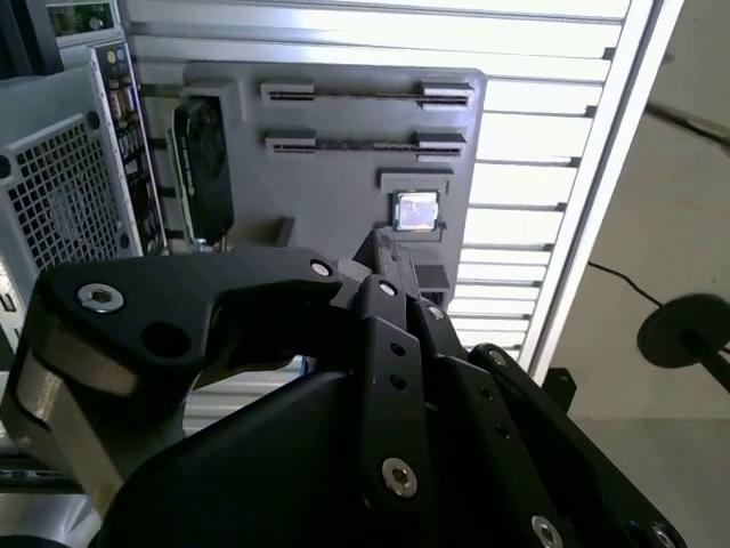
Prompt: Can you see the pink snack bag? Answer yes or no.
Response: No.

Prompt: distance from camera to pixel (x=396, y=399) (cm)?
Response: Approximately 7.9 cm.

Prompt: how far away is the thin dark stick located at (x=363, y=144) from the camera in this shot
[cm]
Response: Approximately 34.0 cm.

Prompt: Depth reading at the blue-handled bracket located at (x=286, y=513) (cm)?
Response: I'd need a view that shows the blue-handled bracket, and this one doesn't.

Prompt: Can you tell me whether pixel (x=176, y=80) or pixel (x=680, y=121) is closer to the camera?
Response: Pixel (x=176, y=80).

